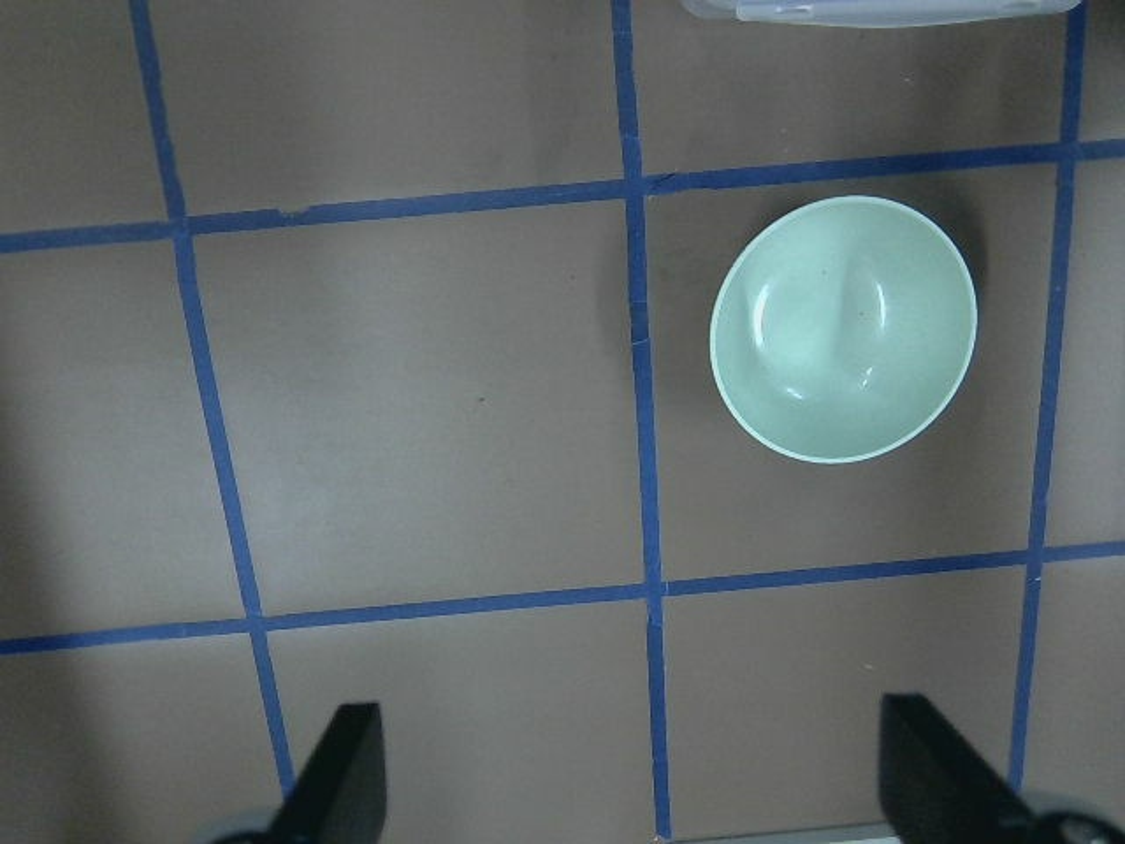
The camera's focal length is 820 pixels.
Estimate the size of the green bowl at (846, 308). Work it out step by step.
Physical size ≈ 13.5 cm
Edge pixels: (720, 391), (965, 269)
Size in pixels = √((965 - 720)² + (391 - 269)²) = 274 px
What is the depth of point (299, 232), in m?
0.442
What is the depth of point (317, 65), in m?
0.420
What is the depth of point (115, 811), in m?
0.539
